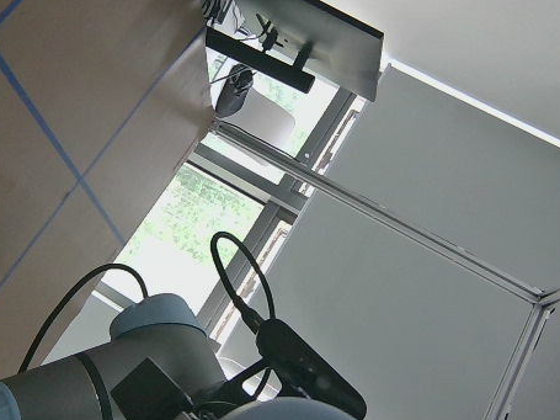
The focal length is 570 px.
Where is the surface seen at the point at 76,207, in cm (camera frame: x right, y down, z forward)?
(-37.4, -0.5, 103.0)

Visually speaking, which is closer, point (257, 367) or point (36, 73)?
point (257, 367)

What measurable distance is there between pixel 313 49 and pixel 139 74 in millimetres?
376

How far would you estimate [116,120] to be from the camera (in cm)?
99.8

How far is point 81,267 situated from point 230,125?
0.535m

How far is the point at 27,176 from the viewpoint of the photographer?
0.834 meters

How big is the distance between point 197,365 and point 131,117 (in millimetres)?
692

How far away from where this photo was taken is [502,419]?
124.8cm

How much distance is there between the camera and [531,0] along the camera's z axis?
2.254 metres

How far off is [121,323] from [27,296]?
655 mm

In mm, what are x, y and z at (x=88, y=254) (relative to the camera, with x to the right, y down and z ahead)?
(-406, 94, 1185)

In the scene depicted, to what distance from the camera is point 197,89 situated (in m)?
1.266

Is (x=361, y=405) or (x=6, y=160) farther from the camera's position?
(x=6, y=160)

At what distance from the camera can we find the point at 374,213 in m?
1.433

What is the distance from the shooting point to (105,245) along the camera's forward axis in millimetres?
1247

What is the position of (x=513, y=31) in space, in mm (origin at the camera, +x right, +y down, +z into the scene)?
(953, -731, 2404)

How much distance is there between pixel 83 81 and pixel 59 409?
22.14 inches

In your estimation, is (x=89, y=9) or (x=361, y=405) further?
(x=89, y=9)

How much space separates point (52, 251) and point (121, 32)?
42.8 centimetres

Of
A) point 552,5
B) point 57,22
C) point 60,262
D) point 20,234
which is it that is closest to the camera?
point 57,22

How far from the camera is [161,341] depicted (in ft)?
1.494

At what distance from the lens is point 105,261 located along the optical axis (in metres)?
1.300

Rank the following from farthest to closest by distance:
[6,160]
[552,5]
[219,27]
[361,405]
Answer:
[552,5], [219,27], [6,160], [361,405]
